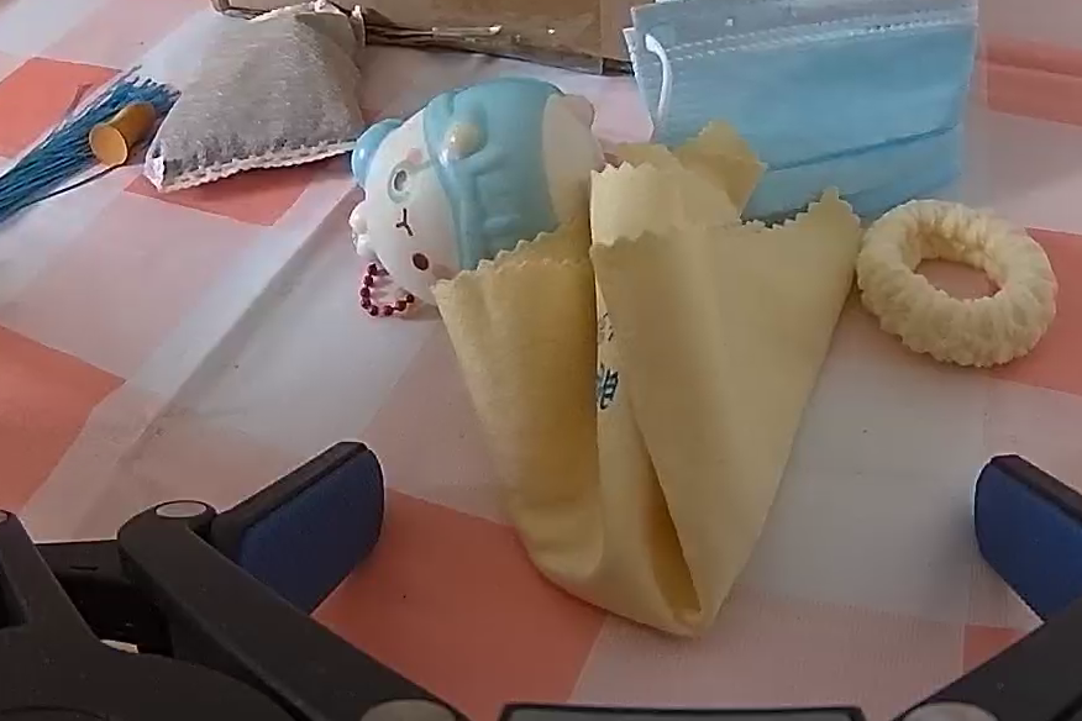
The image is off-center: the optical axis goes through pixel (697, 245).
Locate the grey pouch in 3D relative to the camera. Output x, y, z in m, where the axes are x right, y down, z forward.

(-0.107, -0.039, 0.222)

